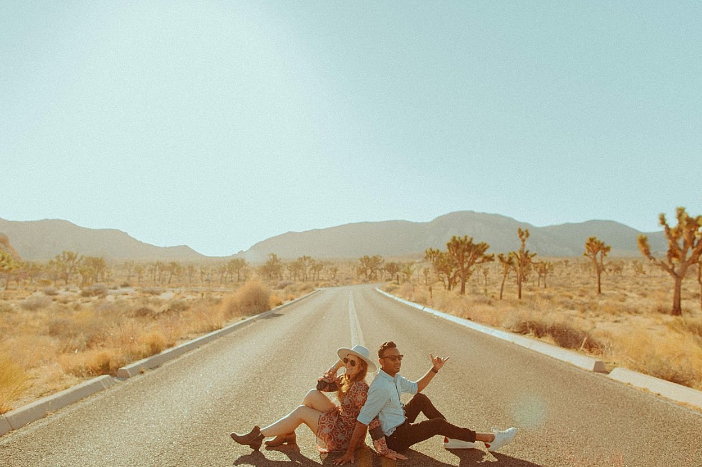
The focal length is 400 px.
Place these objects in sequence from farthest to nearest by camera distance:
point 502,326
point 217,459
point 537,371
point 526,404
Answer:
point 502,326, point 537,371, point 526,404, point 217,459

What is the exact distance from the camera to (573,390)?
21.9 feet

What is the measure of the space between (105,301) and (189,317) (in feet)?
60.8

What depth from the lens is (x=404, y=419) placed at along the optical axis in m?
4.28

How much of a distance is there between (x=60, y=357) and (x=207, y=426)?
236 inches

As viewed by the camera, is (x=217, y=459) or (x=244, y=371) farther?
(x=244, y=371)

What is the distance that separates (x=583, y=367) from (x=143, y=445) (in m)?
8.49

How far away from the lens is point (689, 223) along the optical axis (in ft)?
74.8

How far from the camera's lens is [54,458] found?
14.1 ft

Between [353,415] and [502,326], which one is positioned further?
[502,326]

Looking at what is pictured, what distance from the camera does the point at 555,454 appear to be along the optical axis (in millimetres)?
4147

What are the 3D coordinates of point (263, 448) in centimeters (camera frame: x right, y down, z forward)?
(-100, 249, 457)

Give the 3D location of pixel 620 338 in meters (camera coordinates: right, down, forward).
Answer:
(8.04, 3.15, 11.66)

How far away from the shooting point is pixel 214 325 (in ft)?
49.3

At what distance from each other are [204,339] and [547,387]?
9770mm

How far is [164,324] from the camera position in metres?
15.5

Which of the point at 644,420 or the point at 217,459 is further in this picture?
the point at 644,420

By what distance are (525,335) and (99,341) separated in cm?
1283

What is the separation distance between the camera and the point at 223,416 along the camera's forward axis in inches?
217

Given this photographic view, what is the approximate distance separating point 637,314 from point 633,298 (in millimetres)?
11737

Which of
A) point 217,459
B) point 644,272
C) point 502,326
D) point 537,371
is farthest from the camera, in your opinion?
point 644,272

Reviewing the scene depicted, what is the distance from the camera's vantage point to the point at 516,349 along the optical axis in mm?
10669

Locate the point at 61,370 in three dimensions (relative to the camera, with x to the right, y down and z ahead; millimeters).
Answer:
(-5829, 2797, 8160)
